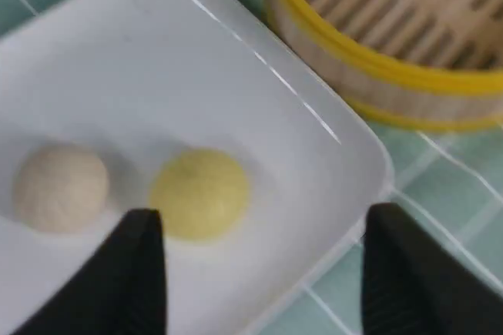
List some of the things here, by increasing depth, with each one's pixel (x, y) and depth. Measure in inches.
1. yellow ball: [199, 194]; 14.2 in
2. beige ball: [57, 189]; 14.6 in

